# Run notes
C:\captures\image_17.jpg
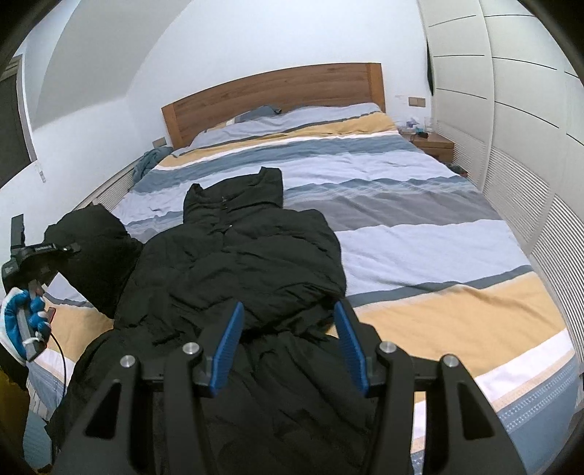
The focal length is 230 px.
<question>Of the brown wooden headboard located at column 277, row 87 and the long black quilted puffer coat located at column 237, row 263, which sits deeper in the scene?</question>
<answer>The brown wooden headboard</answer>
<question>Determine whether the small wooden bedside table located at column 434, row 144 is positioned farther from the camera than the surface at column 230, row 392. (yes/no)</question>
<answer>Yes</answer>
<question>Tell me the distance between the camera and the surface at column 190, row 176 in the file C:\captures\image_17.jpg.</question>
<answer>41.2 in</answer>
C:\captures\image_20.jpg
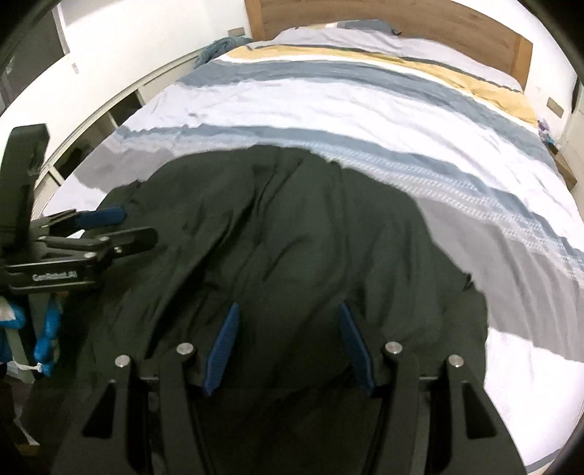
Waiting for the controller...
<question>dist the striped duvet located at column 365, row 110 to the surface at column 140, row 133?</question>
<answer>25.4 in</answer>
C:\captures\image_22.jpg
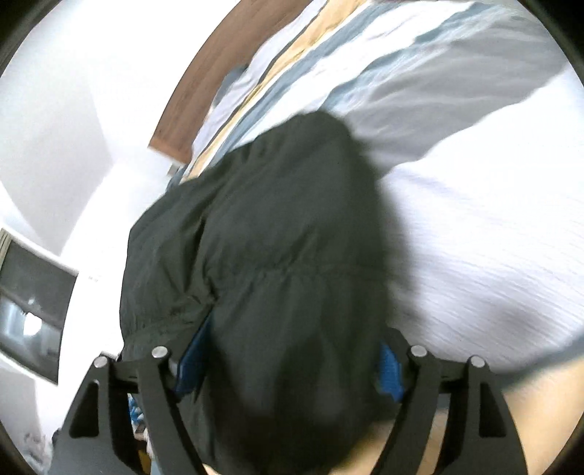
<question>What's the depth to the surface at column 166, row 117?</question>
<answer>51.8 in</answer>
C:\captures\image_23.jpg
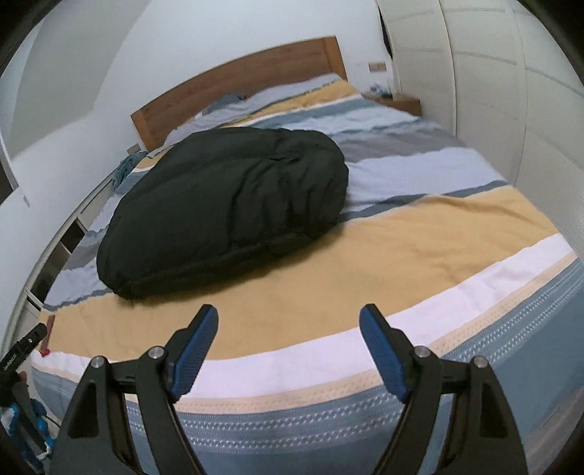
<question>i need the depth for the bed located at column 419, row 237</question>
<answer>10.0 in</answer>
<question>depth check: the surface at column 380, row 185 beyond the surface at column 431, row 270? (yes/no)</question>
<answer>Yes</answer>
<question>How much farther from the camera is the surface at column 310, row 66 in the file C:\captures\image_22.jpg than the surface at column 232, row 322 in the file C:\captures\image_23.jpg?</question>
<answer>7.3 in</answer>
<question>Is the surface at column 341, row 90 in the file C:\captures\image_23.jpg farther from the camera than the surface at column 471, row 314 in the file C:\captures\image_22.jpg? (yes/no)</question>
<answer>Yes</answer>
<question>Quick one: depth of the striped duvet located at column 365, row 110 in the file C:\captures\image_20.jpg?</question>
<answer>16.2 in</answer>
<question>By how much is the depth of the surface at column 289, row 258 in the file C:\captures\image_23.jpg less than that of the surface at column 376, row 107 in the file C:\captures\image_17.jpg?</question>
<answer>37.6 in</answer>
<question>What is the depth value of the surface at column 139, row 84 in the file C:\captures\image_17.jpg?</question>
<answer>52.4 in</answer>
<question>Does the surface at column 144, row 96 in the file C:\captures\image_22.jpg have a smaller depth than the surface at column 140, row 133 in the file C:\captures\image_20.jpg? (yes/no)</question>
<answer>No</answer>
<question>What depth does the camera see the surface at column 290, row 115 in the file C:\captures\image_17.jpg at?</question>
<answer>54.0 in</answer>
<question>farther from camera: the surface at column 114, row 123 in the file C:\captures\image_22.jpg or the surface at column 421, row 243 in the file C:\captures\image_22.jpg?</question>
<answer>The surface at column 114, row 123 in the file C:\captures\image_22.jpg</answer>
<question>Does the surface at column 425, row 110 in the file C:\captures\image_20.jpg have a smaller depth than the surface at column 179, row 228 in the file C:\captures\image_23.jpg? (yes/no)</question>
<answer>No</answer>
